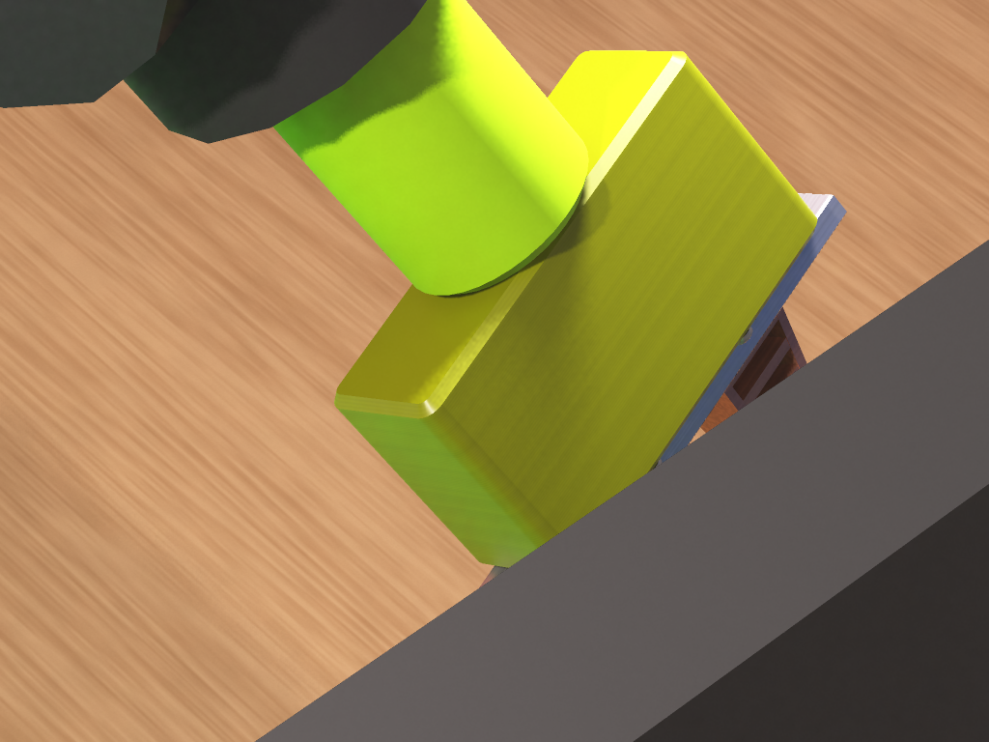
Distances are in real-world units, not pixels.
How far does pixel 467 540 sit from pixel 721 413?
6.0 cm

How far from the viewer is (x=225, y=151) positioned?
205.4 cm

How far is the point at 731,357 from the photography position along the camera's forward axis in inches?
32.18

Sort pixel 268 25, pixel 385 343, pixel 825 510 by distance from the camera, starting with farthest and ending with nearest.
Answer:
pixel 385 343, pixel 268 25, pixel 825 510

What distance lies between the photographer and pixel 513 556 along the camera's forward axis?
80.0cm

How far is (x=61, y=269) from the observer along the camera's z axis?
199.6 centimetres

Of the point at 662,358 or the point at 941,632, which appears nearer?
the point at 941,632

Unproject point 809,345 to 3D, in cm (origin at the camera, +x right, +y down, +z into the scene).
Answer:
(15.0, -1.2, 197.1)

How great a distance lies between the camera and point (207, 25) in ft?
2.381

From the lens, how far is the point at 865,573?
0.343 metres

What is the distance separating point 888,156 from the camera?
206.0 centimetres

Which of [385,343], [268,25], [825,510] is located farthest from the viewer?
[385,343]

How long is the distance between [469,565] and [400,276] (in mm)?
185

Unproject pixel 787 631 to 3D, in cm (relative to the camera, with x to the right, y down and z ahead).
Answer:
(2.4, 2.1, 33.9)

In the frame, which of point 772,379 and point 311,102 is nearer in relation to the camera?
point 311,102

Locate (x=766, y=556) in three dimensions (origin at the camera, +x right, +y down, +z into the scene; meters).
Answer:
(0.023, 0.015, 0.344)

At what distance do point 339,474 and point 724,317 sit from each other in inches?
43.59

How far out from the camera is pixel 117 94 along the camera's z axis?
2.081 meters

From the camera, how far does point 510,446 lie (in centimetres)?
77.9

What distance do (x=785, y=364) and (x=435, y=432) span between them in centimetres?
9.6

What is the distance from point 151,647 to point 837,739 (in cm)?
149.2
